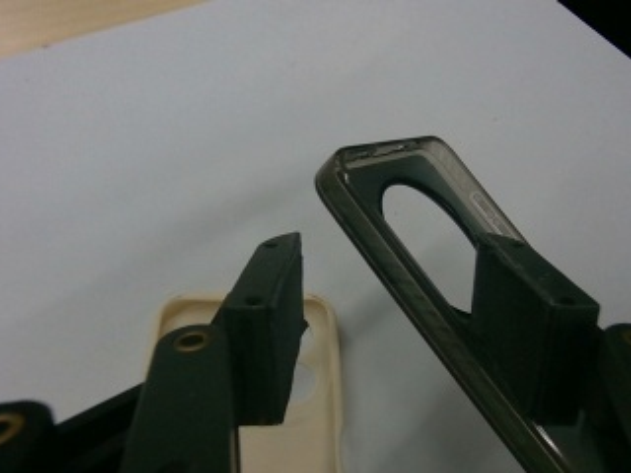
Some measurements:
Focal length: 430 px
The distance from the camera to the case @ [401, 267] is 108 mm.
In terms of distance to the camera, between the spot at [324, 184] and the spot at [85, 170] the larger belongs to the spot at [85, 170].
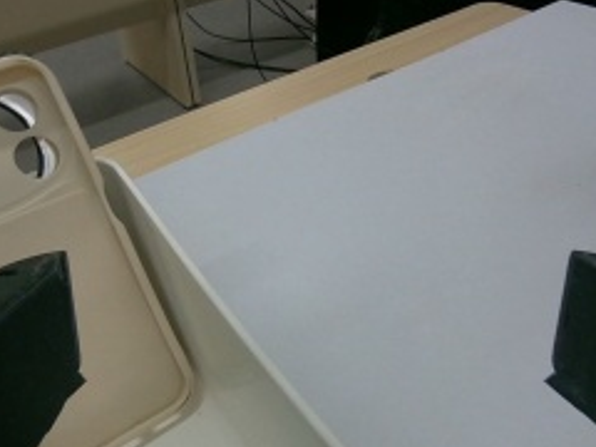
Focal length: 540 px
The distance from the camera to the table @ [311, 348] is 276 mm.
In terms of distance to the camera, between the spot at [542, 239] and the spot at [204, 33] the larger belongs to the spot at [204, 33].
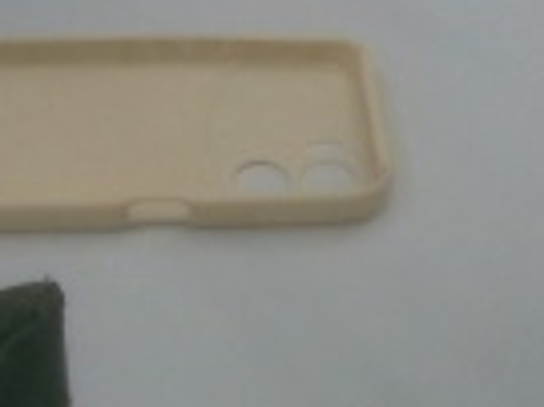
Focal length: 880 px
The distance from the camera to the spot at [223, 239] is 260 mm.
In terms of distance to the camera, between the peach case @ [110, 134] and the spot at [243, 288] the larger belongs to the peach case @ [110, 134].
